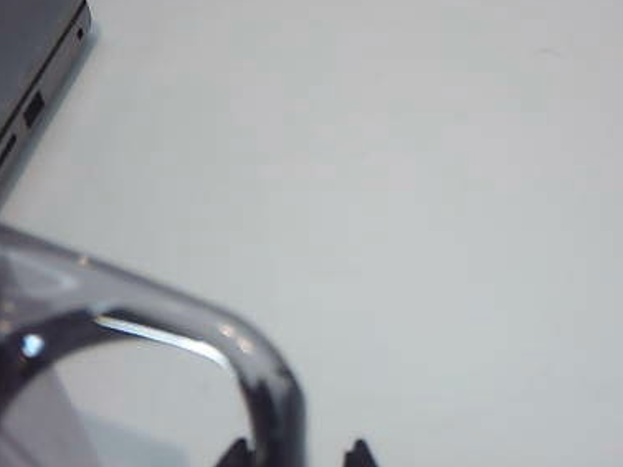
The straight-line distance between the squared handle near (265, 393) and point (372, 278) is 4.1 centimetres.
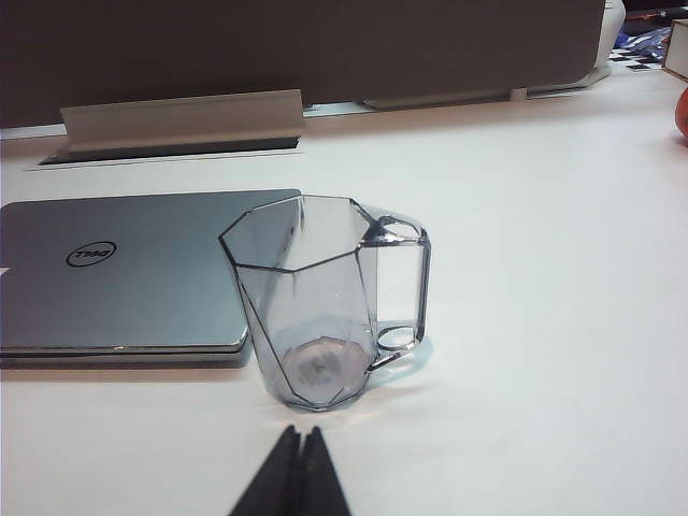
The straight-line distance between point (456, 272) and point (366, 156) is 26.9 centimetres.
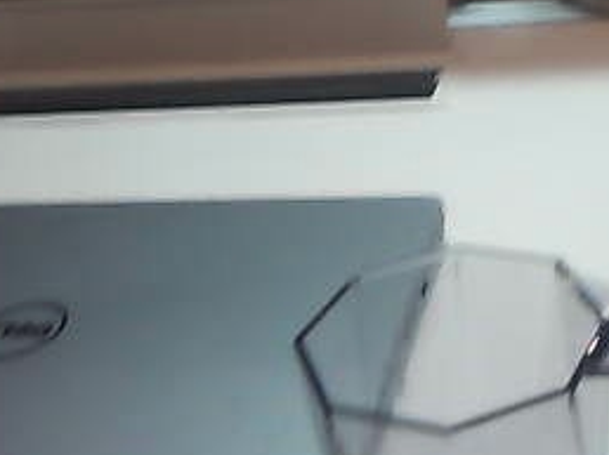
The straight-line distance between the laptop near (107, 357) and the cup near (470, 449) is 22.8 centimetres.
